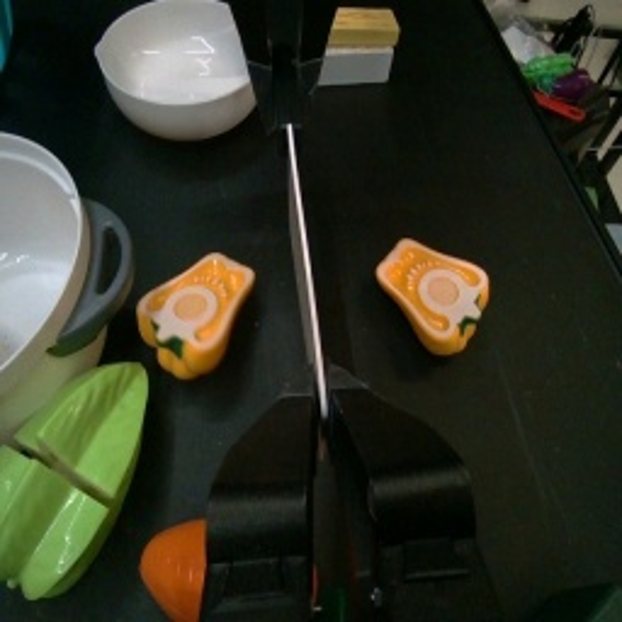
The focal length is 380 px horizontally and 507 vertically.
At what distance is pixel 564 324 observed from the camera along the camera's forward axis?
26.3 cm

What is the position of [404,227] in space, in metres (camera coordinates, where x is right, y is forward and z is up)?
(0.071, 0.293, 0.050)

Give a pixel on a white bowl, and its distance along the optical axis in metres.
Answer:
(176, 61), 0.338 metres

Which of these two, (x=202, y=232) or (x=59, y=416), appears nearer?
(x=59, y=416)

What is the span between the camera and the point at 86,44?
368mm

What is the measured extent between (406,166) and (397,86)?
3.49 inches

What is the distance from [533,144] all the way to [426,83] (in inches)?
4.35

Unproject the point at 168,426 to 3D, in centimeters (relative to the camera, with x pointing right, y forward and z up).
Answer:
(-8.0, 21.2, -4.7)

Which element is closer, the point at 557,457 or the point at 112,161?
the point at 557,457

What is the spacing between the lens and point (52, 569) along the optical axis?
0.490ft

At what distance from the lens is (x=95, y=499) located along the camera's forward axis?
0.162 m

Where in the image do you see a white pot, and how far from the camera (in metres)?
[35, 244], 0.230 metres

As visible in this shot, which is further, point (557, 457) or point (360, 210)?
point (360, 210)

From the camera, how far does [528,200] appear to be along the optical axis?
1.046 feet

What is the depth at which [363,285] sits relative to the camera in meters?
0.265

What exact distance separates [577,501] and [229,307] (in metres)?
0.213

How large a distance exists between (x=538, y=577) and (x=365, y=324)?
0.138 m

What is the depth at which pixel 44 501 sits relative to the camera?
153mm

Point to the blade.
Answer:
(297, 244)

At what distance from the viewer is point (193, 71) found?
1.113 feet
